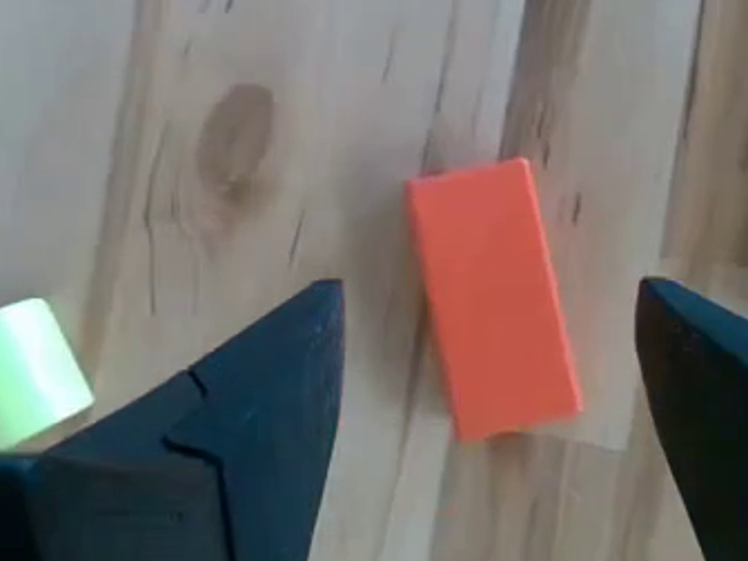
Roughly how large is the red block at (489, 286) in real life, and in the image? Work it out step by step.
Real size ~ 6.0 cm
Opposite edges: (464, 171), (521, 427)
Apparent size = sqrt((521 - 464)**2 + (427 - 171)**2) = 262 px
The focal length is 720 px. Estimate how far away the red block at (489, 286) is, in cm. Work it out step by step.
Distance = focal length * real size / apparent size = 720 * 6.0 / 262 = 16.5 cm
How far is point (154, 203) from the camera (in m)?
0.18
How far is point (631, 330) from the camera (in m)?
0.18
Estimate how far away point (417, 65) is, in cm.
18.5
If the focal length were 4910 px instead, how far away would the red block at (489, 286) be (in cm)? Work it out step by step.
Distance = focal length * real size / apparent size = 4910 * 6.0 / 262 = 112.4 cm
